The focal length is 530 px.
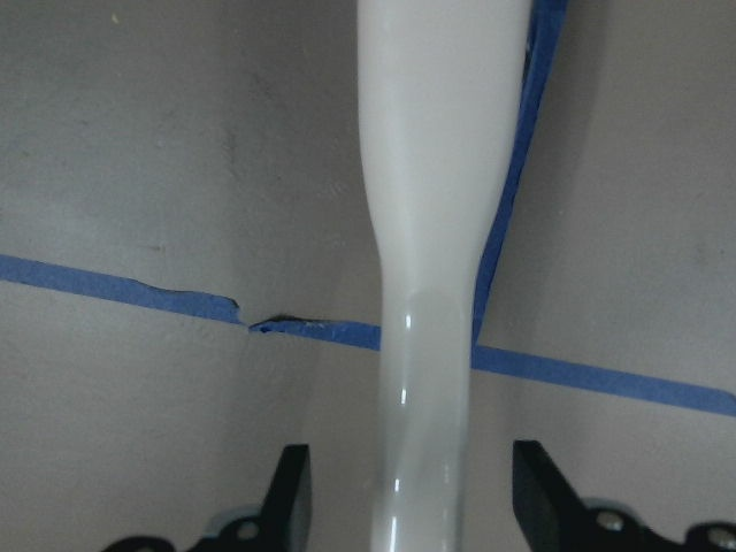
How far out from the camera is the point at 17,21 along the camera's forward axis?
17.0cm

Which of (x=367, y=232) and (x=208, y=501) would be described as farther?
(x=208, y=501)

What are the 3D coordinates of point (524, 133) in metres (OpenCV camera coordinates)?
(0.050, -0.047, 0.173)

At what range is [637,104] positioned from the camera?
17.0cm

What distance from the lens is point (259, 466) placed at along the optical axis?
8.63 inches

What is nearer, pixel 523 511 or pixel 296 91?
pixel 523 511

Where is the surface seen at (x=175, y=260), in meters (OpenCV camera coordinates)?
(-0.070, -0.006, 0.193)

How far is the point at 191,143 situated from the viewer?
0.180 metres

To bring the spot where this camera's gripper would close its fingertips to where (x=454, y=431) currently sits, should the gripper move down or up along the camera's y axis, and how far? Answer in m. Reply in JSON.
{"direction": "up", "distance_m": 0.020}

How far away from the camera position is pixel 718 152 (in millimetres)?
173

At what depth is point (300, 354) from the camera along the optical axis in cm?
20.2

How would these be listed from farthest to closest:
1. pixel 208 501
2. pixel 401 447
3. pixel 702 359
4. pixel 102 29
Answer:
pixel 208 501 > pixel 702 359 > pixel 102 29 > pixel 401 447

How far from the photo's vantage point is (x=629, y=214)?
0.181 meters

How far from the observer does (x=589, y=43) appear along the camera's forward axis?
0.540ft

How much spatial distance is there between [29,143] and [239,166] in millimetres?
73

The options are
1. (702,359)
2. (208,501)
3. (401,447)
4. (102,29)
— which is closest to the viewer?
(401,447)

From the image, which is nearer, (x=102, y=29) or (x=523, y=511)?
(x=523, y=511)

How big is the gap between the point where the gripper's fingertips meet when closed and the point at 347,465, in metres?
0.063

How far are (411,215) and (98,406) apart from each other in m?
0.161

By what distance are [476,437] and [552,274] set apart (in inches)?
2.81

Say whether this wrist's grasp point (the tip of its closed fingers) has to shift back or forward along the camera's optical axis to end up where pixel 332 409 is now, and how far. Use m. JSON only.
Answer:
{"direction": "forward", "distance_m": 0.049}

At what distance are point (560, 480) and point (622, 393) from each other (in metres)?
0.088

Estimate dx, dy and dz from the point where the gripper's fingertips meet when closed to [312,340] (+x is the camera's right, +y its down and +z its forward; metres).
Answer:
(-0.034, -0.034, 0.040)

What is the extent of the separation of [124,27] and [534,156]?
0.454 feet

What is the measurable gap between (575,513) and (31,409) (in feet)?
0.680

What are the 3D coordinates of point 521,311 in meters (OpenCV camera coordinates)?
(0.055, 0.012, 0.193)

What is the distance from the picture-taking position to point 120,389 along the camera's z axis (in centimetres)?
21.0
